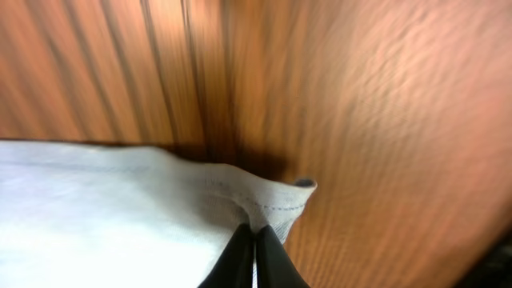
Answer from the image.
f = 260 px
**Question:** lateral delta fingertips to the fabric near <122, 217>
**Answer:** Left: 6.1cm.

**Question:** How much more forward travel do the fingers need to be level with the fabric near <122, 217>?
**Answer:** Around 2.3cm.

